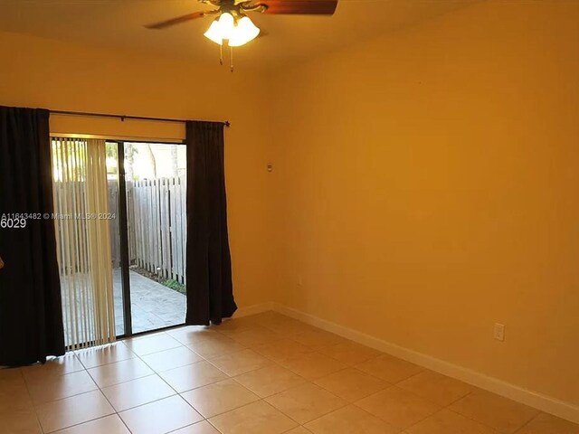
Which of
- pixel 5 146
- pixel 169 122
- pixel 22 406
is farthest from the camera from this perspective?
pixel 169 122

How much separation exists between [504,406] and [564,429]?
0.34m

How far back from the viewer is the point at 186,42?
3.63m

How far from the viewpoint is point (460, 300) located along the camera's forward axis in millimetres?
3078

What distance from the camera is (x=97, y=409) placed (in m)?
2.71

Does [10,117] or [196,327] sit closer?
[10,117]

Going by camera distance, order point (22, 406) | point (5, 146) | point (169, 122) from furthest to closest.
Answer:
point (169, 122)
point (5, 146)
point (22, 406)

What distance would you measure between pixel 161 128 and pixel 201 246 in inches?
47.6

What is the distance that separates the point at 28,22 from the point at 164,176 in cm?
166

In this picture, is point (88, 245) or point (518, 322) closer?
point (518, 322)

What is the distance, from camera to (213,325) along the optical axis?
438 cm

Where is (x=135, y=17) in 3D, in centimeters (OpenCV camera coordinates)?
(-113, -146, 307)

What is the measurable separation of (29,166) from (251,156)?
2.15 m

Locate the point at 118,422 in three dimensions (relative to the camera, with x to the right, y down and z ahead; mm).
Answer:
(-1032, 1239, 2535)

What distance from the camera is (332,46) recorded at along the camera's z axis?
3.79 meters

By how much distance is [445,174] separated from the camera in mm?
3109

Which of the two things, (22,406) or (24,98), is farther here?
(24,98)

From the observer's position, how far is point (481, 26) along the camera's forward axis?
2.86 m

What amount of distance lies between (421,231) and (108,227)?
2.73 meters

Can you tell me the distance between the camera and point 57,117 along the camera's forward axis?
3.54 metres

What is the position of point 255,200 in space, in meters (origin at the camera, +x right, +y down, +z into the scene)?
(-0.38, -0.19, 4.75)

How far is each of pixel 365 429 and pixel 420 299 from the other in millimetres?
1226

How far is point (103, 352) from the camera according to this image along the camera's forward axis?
369 centimetres
